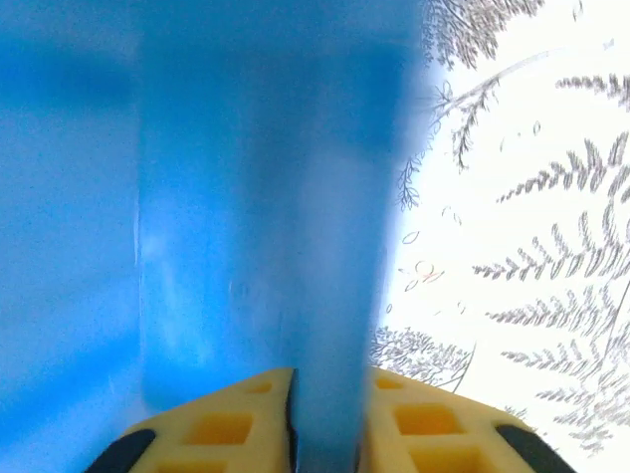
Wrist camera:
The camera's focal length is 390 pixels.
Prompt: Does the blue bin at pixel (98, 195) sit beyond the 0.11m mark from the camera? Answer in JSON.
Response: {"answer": true}

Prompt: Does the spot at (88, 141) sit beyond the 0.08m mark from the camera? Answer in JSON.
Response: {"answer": true}

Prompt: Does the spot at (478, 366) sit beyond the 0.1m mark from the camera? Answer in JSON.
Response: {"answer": true}

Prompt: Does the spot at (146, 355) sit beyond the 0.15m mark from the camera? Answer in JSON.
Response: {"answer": true}

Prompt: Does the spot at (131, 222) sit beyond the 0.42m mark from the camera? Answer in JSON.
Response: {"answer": false}

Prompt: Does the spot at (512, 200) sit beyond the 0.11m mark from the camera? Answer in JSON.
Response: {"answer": true}

